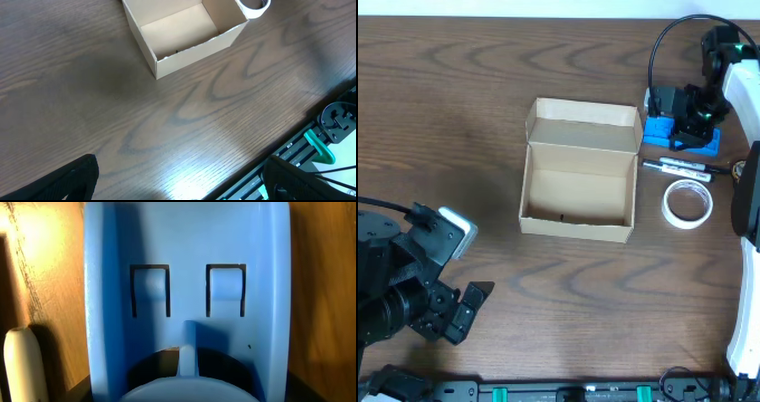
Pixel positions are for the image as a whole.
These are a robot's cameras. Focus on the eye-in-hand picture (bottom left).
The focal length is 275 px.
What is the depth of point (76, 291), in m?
0.092
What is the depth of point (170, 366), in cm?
7.7
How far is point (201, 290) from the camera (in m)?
0.076
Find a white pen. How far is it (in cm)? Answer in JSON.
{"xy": [25, 375], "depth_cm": 9.0}
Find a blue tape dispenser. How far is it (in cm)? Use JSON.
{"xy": [188, 235], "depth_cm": 7.4}
